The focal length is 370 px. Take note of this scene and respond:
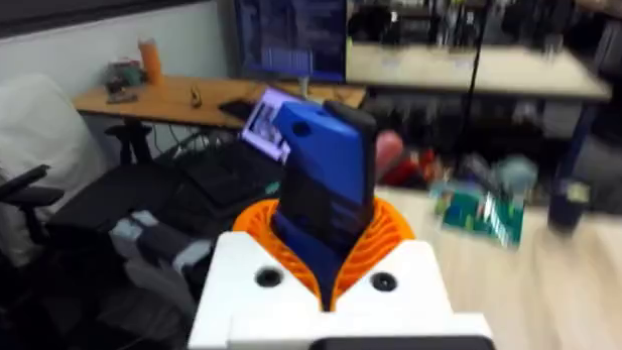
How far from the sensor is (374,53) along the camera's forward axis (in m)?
2.660

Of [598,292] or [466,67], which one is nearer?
[598,292]

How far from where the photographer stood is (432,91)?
2.087 meters

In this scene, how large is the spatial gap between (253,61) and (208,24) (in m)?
1.448

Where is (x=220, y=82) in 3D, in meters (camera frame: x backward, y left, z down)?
(-2.053, 0.503, -0.516)

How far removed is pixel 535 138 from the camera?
7.240 feet

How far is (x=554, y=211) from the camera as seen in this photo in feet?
2.565

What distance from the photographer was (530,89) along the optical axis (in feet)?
6.577

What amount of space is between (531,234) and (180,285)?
2.351 ft

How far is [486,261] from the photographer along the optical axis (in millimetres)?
732

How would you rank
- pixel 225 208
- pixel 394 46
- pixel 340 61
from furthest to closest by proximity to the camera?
pixel 394 46 > pixel 340 61 > pixel 225 208

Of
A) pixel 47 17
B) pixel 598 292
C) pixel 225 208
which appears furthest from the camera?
pixel 47 17

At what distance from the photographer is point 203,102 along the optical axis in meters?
1.797

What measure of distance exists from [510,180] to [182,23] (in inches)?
95.60

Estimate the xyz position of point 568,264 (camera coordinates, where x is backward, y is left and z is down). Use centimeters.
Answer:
(-71.7, -50.6, 17.7)

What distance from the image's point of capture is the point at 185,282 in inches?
18.84

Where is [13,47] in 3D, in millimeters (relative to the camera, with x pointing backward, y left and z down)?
(-1678, 1338, -573)

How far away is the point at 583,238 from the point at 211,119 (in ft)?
4.542

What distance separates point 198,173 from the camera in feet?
3.413

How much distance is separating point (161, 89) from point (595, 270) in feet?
6.476

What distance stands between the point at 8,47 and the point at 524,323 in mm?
2156

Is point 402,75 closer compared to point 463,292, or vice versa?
point 463,292

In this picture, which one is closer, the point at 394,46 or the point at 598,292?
the point at 598,292
